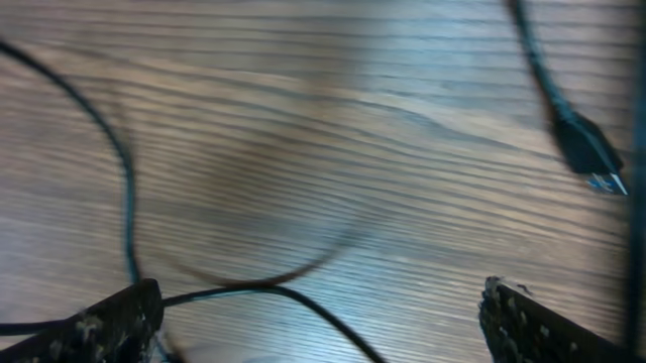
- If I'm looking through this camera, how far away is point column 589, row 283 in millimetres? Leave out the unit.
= 178
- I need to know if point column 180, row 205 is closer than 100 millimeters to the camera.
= No.
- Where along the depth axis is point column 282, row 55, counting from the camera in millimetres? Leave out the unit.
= 155
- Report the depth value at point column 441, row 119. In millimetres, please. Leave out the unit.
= 159
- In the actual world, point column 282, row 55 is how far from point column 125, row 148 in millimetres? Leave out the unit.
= 95
